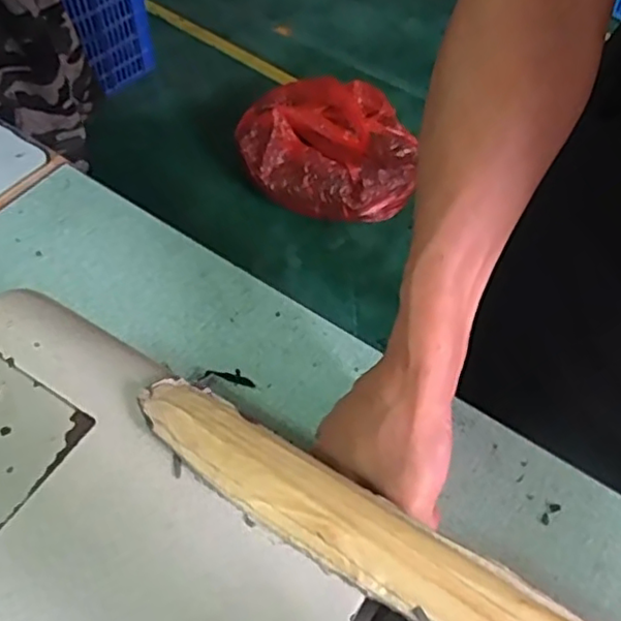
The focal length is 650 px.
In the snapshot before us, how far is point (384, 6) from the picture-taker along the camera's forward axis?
6.489ft

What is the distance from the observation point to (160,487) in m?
0.27

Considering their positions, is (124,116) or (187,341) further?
(124,116)

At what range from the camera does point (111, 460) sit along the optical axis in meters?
0.27

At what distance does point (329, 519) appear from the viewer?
0.862ft

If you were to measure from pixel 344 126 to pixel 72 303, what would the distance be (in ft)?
3.60

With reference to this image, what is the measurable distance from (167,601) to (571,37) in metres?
0.31

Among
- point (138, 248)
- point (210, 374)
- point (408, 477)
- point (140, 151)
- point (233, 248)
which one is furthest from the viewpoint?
point (140, 151)

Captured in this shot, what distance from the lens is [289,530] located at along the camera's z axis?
0.26m

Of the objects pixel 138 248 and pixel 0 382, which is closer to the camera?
pixel 0 382

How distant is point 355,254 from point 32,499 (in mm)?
1216

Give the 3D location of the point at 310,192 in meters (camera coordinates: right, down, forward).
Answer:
(0.000, -0.266, 1.456)

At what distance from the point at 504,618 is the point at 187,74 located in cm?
173.9

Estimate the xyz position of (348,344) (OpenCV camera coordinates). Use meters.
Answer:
(0.028, 0.024, 0.470)

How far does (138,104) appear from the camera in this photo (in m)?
1.69

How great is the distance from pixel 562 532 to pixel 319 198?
1.13 meters

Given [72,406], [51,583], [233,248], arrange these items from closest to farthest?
[51,583] < [72,406] < [233,248]

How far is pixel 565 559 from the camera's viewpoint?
39.0 centimetres

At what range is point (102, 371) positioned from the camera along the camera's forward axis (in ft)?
0.98

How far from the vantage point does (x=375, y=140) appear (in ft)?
4.96

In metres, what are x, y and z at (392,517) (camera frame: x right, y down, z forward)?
(0.034, 0.085, 0.273)

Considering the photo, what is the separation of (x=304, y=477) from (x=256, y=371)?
0.621 feet

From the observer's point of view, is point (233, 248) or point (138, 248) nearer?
point (138, 248)
